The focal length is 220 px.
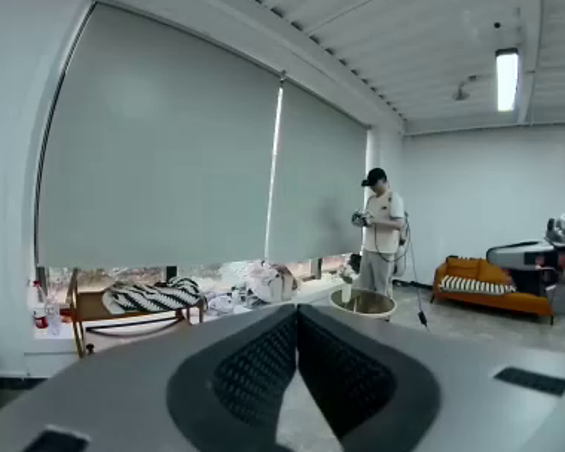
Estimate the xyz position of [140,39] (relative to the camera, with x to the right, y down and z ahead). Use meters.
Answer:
(-1.053, -1.295, 1.148)

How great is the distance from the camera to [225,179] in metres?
1.77

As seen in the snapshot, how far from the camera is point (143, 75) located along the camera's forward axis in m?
1.24

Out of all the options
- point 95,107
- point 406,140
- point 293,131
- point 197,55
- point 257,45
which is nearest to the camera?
point 95,107

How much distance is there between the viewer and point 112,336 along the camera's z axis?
3.639 feet

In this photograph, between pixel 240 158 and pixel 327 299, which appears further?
pixel 327 299

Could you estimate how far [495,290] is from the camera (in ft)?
7.19

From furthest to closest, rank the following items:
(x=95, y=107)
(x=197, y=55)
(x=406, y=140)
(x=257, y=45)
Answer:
(x=406, y=140) → (x=257, y=45) → (x=197, y=55) → (x=95, y=107)

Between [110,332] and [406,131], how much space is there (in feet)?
15.03

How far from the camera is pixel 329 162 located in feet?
8.37

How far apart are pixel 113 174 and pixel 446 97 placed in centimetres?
383.7

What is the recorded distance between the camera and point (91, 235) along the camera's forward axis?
3.969ft

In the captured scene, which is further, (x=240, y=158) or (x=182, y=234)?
(x=240, y=158)

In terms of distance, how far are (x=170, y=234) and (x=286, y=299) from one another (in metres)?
1.15

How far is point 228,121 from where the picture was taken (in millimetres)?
1705

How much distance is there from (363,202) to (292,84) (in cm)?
190.0

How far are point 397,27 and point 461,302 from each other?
365.6 centimetres

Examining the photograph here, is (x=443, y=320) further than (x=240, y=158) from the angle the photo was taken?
Yes

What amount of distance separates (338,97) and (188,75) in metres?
1.78

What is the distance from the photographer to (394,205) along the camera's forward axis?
6.847 feet

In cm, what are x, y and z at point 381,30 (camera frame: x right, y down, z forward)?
(89.1, -177.7, 148.4)

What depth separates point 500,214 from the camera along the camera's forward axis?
101.52 inches

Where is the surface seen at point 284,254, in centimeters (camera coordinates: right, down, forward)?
(2.1, 29.2, 225.3)
